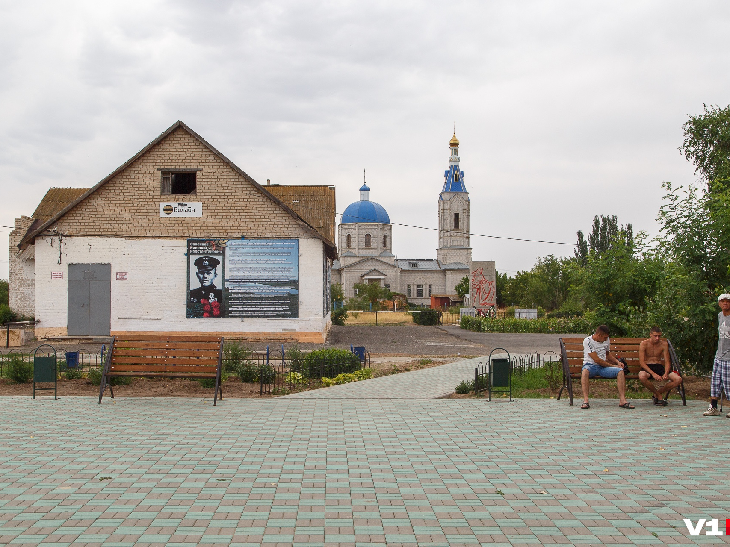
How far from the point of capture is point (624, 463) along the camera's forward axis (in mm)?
5800

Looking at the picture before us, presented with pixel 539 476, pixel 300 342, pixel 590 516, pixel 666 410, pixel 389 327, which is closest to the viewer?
pixel 590 516

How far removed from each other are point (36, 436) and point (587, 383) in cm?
723

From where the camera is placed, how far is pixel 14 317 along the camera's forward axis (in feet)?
94.9

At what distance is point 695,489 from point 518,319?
1172 inches

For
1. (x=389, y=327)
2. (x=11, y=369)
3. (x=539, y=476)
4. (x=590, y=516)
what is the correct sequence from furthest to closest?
1. (x=389, y=327)
2. (x=11, y=369)
3. (x=539, y=476)
4. (x=590, y=516)

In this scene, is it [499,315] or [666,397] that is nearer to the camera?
[666,397]

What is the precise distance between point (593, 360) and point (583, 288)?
15.1 ft

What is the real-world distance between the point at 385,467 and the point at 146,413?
408 cm

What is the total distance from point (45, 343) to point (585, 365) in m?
18.2

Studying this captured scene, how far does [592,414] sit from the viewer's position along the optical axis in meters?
8.25

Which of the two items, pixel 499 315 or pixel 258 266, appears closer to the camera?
pixel 258 266

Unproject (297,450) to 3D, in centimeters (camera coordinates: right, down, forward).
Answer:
(-70, 184, 632)

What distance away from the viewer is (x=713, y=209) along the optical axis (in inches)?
419

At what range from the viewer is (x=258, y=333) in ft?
69.9

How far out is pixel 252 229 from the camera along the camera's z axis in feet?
70.6

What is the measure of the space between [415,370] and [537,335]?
1871 centimetres

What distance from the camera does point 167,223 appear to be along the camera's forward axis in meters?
21.5

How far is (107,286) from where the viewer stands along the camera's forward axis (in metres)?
21.5

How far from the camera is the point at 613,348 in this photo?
30.5 feet

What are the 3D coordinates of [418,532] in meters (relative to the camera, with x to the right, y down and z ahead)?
(0.37, 1.78, 4.14)

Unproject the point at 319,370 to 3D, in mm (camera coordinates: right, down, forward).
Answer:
(-890, 1905, 11912)

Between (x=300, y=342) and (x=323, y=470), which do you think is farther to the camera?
(x=300, y=342)
